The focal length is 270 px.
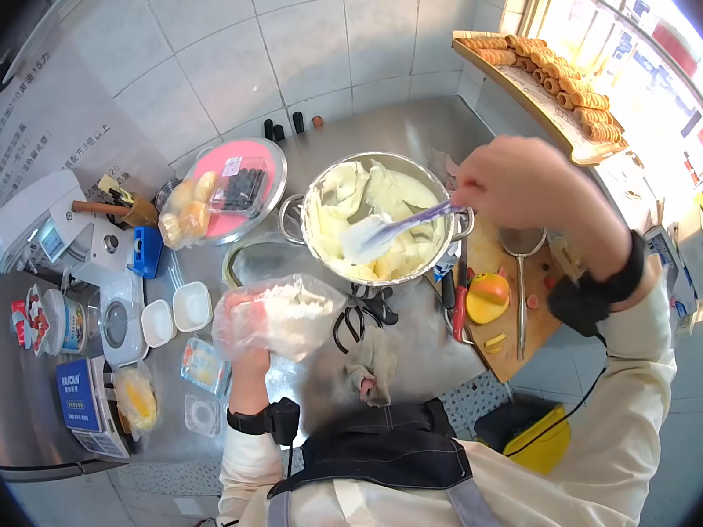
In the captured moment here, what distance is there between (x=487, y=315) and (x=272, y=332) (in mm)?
446

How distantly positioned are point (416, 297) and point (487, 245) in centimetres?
21.1

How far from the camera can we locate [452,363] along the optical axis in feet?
1.711

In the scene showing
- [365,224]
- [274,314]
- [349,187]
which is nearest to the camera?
[274,314]

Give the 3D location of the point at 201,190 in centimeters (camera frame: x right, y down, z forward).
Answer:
(-30.1, -14.6, 46.7)

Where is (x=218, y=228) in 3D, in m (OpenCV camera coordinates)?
(-0.282, -0.075, 0.522)

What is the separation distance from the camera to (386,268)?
50.2cm

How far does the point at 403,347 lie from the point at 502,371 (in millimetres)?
231

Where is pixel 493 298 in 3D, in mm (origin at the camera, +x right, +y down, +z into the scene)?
(297, 73, 507)

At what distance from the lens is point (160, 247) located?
638mm

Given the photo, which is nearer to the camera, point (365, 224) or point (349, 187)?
point (365, 224)

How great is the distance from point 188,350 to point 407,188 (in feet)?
1.952

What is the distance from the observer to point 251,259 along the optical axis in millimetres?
615

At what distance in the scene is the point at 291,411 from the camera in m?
0.294

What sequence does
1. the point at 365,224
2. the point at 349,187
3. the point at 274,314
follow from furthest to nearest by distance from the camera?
the point at 349,187 → the point at 365,224 → the point at 274,314

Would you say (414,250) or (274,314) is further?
(414,250)

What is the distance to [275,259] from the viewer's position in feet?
2.072

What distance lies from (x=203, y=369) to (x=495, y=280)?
0.672 meters

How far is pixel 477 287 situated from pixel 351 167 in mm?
345

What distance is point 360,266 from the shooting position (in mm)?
495

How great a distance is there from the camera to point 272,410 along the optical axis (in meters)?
0.297

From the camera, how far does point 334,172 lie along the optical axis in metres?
0.442
